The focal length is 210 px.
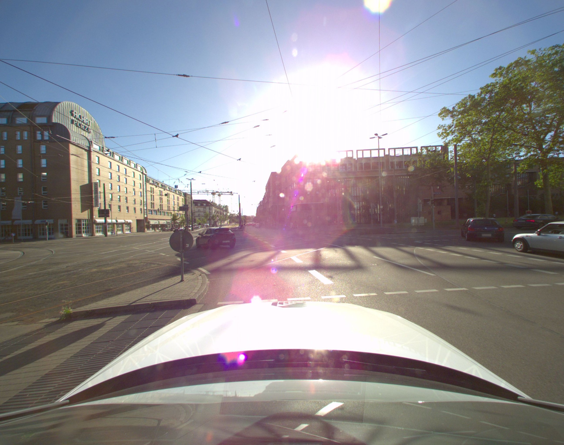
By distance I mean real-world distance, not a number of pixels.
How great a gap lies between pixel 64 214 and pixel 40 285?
171ft

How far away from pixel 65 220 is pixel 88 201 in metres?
5.82

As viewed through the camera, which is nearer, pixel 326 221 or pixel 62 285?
pixel 62 285

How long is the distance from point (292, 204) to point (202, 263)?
181 ft

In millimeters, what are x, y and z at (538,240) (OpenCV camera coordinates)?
(10302, 777, 8616)

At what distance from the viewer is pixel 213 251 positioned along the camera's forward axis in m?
12.6

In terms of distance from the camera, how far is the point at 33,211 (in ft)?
139

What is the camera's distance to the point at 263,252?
11.4 metres

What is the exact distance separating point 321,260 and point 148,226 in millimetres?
84336

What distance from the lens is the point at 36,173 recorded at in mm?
42463

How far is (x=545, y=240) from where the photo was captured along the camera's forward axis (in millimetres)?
8417

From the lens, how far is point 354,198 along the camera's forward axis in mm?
54086

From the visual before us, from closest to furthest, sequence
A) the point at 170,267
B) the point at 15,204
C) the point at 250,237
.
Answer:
the point at 170,267
the point at 250,237
the point at 15,204

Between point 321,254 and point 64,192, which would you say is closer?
point 321,254

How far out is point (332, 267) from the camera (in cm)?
693

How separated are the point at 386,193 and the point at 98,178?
231 ft

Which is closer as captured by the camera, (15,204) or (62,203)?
(15,204)

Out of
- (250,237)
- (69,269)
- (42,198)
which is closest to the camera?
(69,269)

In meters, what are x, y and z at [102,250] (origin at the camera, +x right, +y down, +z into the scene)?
(-13.78, 2.18, 15.89)

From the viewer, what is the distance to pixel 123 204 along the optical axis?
60.1m

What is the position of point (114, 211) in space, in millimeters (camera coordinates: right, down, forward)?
(-45579, -2678, 56076)

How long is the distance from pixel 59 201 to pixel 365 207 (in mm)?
66621

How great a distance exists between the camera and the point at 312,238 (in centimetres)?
1908
